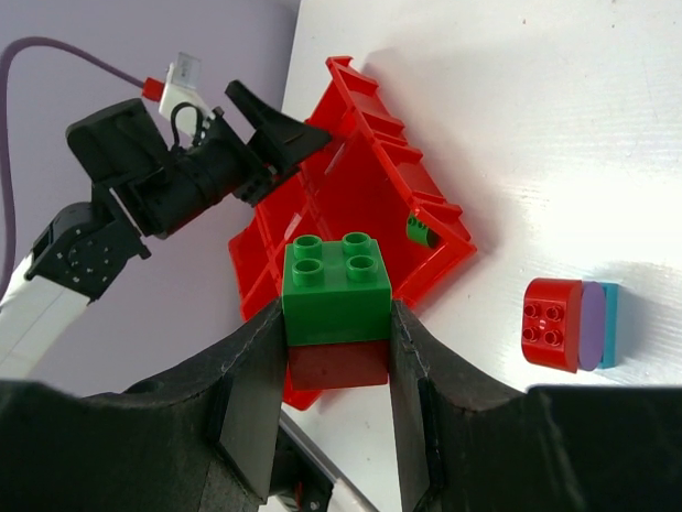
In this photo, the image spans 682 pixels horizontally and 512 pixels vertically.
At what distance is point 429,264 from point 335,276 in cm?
30.4

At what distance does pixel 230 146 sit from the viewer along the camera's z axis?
433 mm

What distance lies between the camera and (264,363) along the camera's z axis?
4.22 inches

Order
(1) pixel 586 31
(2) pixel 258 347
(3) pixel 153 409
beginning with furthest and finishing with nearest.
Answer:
(1) pixel 586 31, (2) pixel 258 347, (3) pixel 153 409

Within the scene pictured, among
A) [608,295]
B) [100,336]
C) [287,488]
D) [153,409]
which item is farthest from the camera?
[100,336]

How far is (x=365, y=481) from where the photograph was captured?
0.535 m

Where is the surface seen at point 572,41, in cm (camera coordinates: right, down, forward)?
(19.9, -18.5, 36.0)

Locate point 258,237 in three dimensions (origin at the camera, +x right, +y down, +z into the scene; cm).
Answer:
(-14.9, -3.4, 78.7)

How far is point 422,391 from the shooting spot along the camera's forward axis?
0.241 ft

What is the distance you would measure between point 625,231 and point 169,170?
1.252ft

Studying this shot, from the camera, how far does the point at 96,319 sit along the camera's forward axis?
74.4 centimetres

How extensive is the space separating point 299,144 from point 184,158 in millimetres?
113

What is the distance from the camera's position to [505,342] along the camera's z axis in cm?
39.3

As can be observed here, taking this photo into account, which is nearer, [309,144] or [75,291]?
[75,291]

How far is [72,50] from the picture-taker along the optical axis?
65.5 centimetres

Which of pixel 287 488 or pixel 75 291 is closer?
pixel 75 291

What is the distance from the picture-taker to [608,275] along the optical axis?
0.325 metres

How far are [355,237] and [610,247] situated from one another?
0.876 feet

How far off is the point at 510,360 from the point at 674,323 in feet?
0.440

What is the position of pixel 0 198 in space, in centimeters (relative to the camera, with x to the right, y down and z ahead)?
(-49.5, -8.3, 63.7)

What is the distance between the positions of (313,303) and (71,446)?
0.085 m

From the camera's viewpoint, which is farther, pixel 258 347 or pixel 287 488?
pixel 287 488

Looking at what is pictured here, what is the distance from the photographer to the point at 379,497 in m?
0.512
